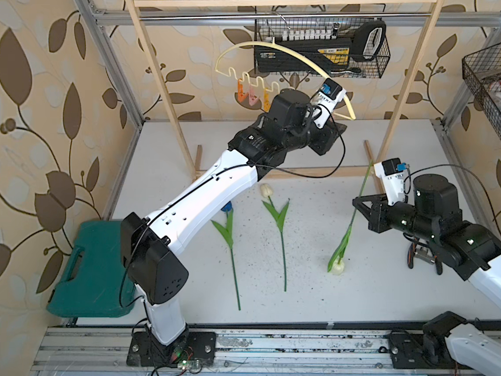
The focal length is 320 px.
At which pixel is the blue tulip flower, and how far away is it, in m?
(228, 232), 0.933 m
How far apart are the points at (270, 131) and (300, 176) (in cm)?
10.1
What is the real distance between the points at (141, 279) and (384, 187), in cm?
47.1
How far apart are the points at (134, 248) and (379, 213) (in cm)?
44.3
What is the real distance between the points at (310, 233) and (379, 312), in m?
0.263
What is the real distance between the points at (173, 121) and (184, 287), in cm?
45.4
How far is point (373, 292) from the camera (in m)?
0.842
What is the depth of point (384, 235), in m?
0.657
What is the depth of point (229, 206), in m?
0.972
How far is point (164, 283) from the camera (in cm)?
45.8
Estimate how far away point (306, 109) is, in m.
0.566
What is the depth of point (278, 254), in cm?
90.8
